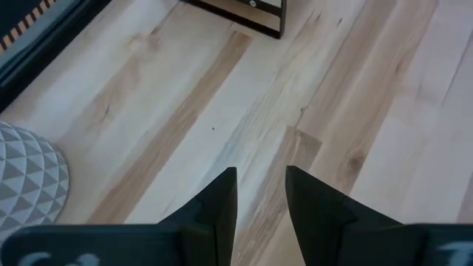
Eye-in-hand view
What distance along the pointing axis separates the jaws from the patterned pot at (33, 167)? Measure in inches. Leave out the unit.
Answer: 3.8
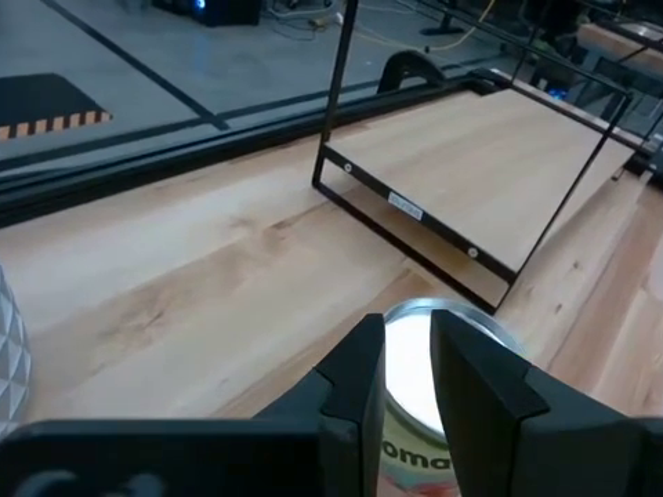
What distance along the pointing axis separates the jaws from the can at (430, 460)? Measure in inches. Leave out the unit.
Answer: 1.1
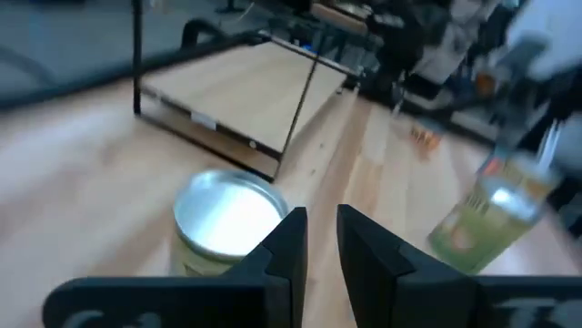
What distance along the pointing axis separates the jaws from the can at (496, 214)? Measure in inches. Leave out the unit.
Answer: 6.3
